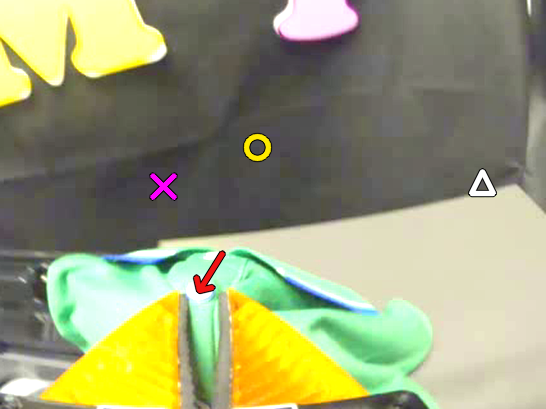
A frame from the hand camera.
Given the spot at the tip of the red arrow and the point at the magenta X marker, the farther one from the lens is the point at the magenta X marker.
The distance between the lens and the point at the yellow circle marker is 71 cm.
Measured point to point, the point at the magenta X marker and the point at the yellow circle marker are 19 cm apart.
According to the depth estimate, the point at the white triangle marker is 72 cm from the camera.
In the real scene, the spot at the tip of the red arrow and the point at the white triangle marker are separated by 73 cm, point to point.
